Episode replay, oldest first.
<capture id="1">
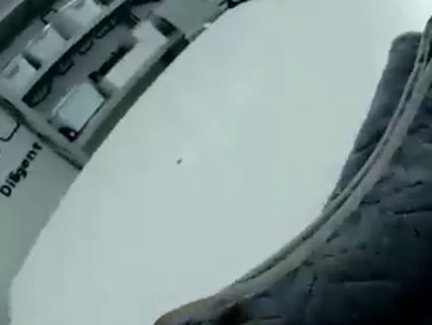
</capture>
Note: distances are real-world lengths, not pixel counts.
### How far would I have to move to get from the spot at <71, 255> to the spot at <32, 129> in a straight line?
222.4 centimeters

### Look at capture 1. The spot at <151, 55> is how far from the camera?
244.7 centimeters

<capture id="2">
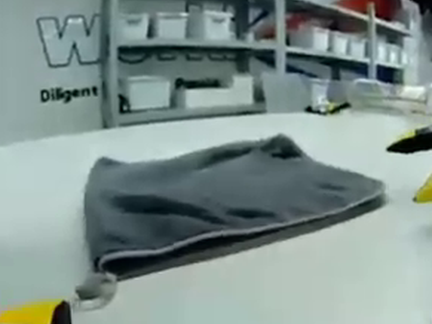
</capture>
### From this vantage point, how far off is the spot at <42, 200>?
41.3 centimeters

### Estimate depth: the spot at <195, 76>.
316.6 centimeters

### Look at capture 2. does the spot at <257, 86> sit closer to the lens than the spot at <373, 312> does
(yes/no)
No

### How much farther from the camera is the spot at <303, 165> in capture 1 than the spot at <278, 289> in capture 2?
5.8 centimeters

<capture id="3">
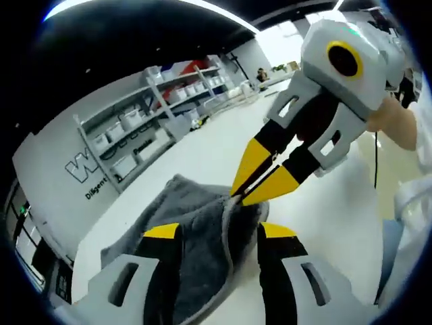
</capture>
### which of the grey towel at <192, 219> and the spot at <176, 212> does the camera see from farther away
The spot at <176, 212>

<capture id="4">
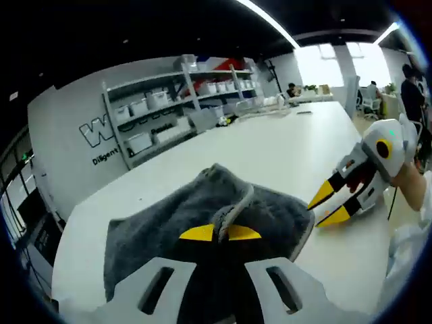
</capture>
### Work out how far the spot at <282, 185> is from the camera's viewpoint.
28.1 centimeters

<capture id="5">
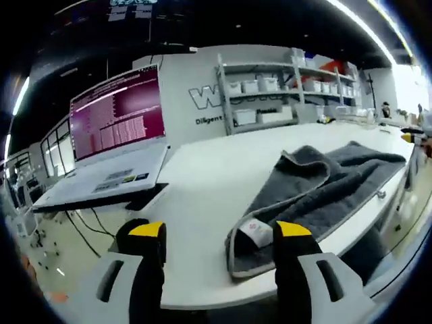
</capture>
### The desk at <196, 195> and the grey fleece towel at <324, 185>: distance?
28.9 centimeters

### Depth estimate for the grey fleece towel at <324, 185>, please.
21.1 centimeters

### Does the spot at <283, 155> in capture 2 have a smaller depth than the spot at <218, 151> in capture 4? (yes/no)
Yes

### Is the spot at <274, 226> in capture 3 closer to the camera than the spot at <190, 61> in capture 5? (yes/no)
Yes

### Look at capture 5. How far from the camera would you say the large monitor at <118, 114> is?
31.3 centimeters

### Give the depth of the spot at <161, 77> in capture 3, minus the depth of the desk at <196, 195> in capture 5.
217.8 centimeters

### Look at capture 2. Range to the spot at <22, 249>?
27.0 centimeters

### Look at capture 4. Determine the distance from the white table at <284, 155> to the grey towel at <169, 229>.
36.8 centimeters

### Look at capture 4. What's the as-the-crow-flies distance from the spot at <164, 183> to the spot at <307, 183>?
44.5 centimeters

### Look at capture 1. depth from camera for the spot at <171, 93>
77.6 centimeters

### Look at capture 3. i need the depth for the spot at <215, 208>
22.3 centimeters

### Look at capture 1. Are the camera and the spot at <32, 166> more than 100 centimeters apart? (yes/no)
Yes

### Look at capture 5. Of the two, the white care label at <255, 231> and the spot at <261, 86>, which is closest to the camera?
The white care label at <255, 231>

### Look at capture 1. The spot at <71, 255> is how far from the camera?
49.7 centimeters

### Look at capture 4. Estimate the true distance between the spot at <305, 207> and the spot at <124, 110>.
243.3 centimeters

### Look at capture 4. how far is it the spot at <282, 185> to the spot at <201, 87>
326.5 centimeters

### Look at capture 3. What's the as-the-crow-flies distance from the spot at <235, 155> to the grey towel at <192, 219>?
22.2 centimeters

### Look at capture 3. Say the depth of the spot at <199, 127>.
129.5 centimeters

